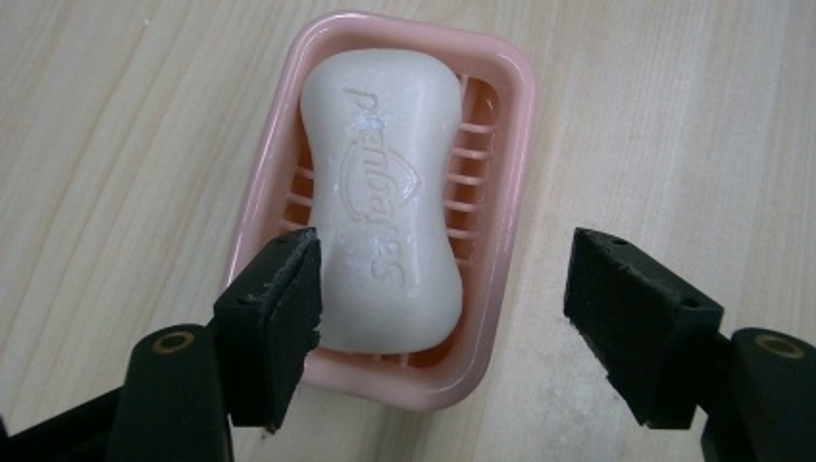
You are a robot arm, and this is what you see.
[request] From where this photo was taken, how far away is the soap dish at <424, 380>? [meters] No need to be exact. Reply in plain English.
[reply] The soap dish at <424, 380> sits 0.12 m from the camera.
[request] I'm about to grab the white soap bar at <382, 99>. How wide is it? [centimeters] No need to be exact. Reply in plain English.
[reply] The white soap bar at <382, 99> has a width of 4 cm.
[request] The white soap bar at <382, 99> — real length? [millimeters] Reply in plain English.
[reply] The estimate for the length of the white soap bar at <382, 99> is 90 mm.
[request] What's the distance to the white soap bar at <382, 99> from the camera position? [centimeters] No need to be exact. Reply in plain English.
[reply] Measured from the camera, the white soap bar at <382, 99> is 12 cm away.
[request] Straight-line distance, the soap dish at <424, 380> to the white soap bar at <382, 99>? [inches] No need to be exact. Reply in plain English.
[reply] Taking depth into account, the soap dish at <424, 380> and the white soap bar at <382, 99> are 3 in apart.
